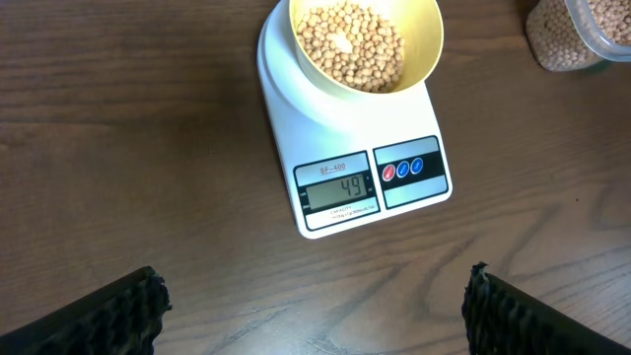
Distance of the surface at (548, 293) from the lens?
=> The camera is 32.3cm from the surface at (548, 293).
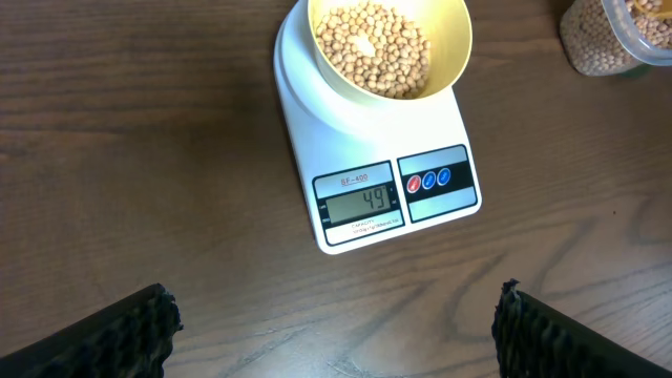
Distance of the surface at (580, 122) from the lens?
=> The camera is 36.1cm from the surface at (580, 122).
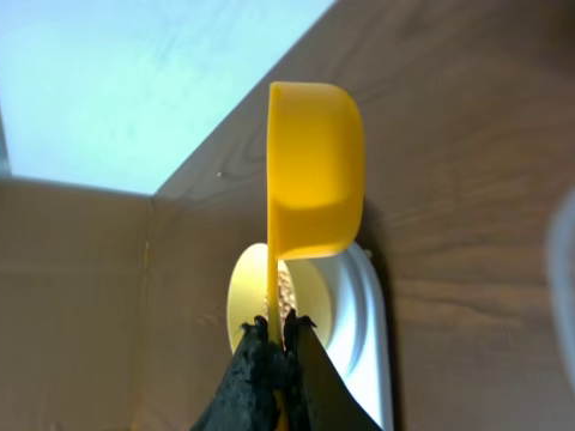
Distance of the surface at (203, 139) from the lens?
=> The camera is 75.8cm from the surface at (203, 139).
